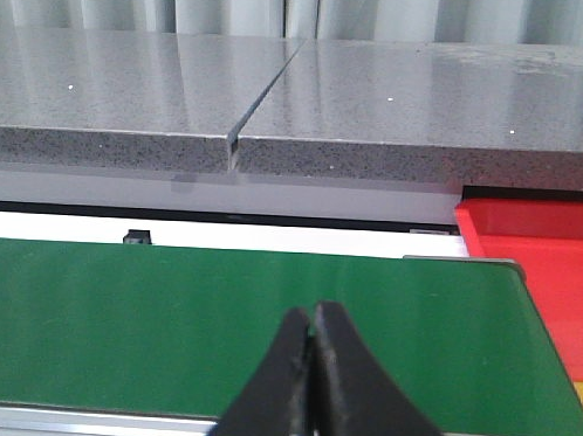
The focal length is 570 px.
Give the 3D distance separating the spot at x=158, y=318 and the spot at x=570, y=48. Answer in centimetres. Approx. 95.9 centimetres.
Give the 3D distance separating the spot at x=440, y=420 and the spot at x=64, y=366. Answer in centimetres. Approx. 18.2 centimetres.
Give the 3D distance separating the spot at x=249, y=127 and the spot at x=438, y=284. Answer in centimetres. Approx. 27.6 centimetres.
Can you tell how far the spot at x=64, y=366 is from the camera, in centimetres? Approx. 29.4 centimetres.
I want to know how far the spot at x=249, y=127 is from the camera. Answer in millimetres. Approx. 563 millimetres.
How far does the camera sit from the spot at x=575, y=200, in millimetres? Approx. 537 millimetres.
